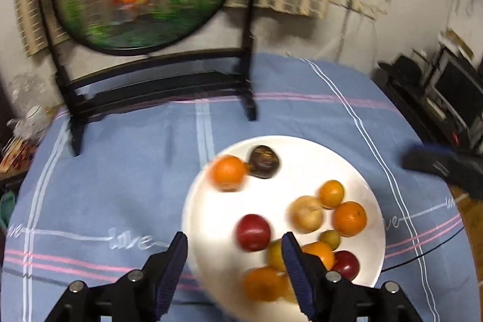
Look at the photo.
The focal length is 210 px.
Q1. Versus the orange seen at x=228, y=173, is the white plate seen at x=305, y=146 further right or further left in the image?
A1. Right.

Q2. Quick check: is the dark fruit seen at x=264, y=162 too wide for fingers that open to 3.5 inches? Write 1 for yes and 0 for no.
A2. 0

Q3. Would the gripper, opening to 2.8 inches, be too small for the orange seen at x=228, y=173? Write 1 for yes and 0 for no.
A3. 0

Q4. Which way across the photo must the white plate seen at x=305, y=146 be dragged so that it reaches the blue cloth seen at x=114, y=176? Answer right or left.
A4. Left.

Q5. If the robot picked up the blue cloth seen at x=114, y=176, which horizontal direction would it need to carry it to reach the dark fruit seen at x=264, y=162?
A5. Right.

